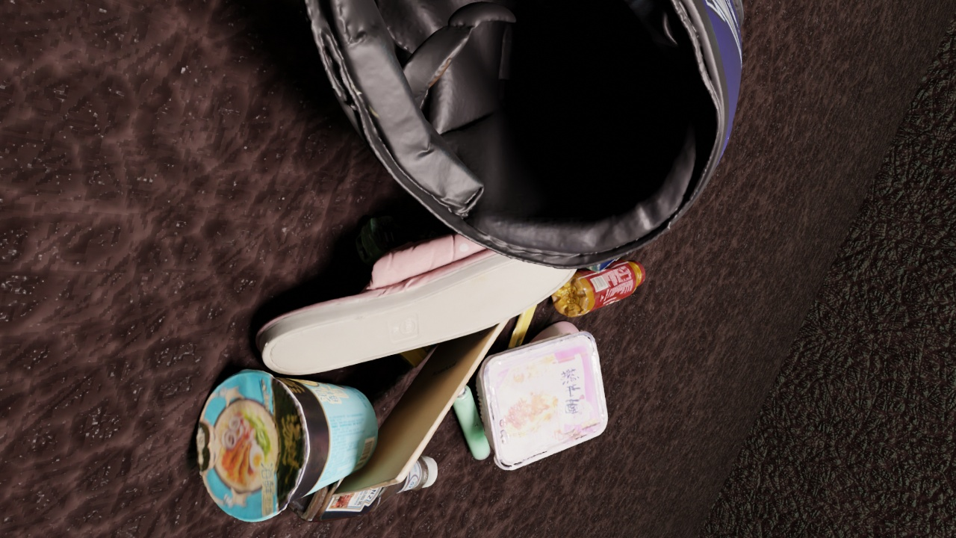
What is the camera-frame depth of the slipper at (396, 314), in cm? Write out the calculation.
Edges: (265, 364), (573, 269)
Actual span across the line of sight ≈ 26.7 cm
Apparent span = √((573 − 265)² + (364 − 269)²) = 322 px
Focal length ≈ 690 px
Depth = focal length × actual span ÷ apparent span = 690 × 26.7 ÷ 322 = 57.2 cm
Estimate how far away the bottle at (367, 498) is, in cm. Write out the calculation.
Edges: (295, 513), (438, 468)
Actual span across the line of sight ≈ 15.6 cm
Apparent span = √((438 − 295)² + (513 − 468)²) = 150 px
Depth = focal length × actual span ÷ apparent span = 690 × 15.6 ÷ 150 = 71.8 cm
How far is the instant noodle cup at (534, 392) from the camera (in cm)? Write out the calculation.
Edges: (481, 417), (602, 381)
Actual span across the line of sight ≈ 15.6 cm
Apparent span = √((602 − 481)² + (417 − 381)²) = 126 px
Depth = focal length × actual span ÷ apparent span = 690 × 15.6 ÷ 126 = 85.4 cm
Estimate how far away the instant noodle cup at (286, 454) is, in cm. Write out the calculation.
Edges: (195, 443), (376, 443)
Actual span across the line of sight ≈ 15.0 cm
Apparent span = 376 − 195 = 181 px
Depth = focal length × actual span ÷ apparent span = 690 × 15.0 ÷ 181 = 57.2 cm
